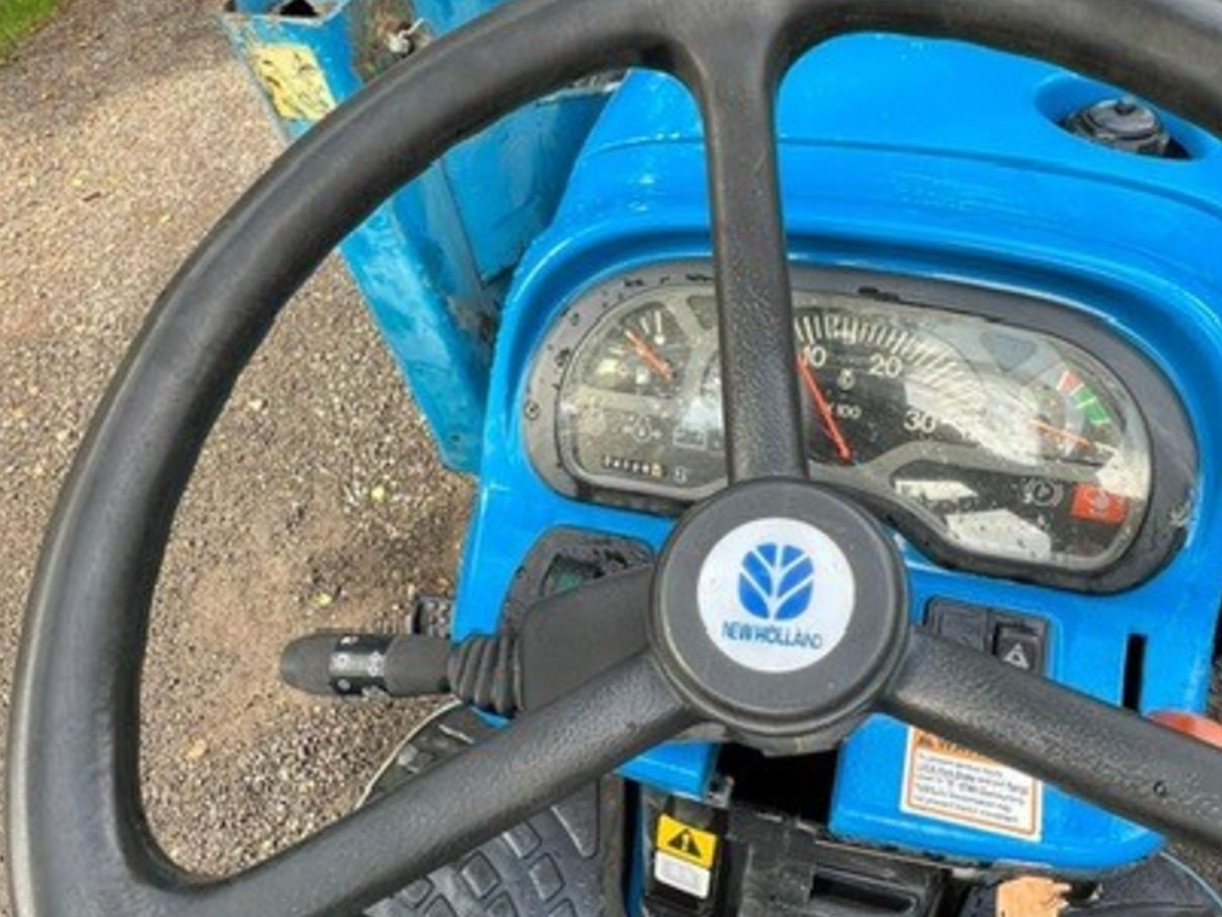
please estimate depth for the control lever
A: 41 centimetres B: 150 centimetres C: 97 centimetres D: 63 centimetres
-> D: 63 centimetres
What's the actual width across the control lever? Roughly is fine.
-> 3 centimetres.
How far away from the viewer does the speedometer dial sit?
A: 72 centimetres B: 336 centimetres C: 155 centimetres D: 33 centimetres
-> A: 72 centimetres
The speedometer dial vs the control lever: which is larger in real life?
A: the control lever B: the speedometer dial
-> B: the speedometer dial
